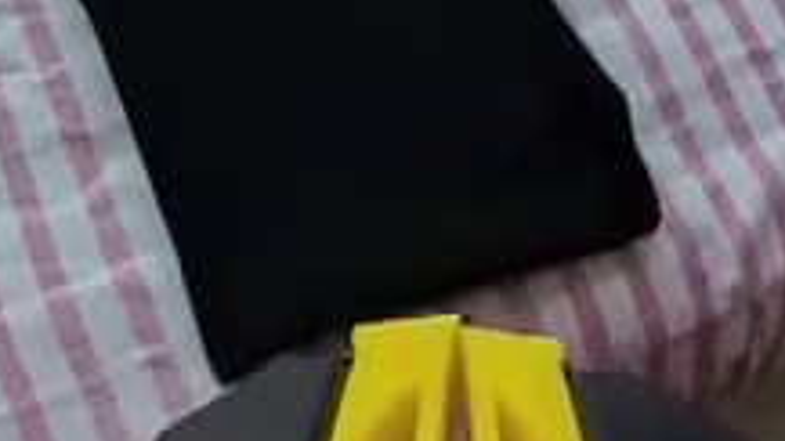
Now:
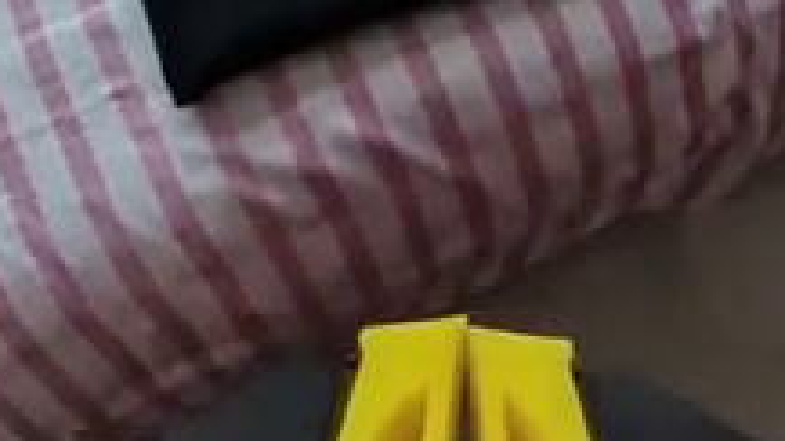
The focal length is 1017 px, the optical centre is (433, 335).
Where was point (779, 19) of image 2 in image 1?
out of view
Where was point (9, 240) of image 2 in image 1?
out of view
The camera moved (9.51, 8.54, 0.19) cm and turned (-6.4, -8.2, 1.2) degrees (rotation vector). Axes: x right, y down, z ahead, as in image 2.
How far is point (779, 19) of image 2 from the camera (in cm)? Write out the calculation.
In image 1: out of view, so can't triangulate
Estimated depth ≈ 55.3 cm
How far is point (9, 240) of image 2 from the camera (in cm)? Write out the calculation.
In image 1: out of view, so can't triangulate
Estimated depth ≈ 49.6 cm
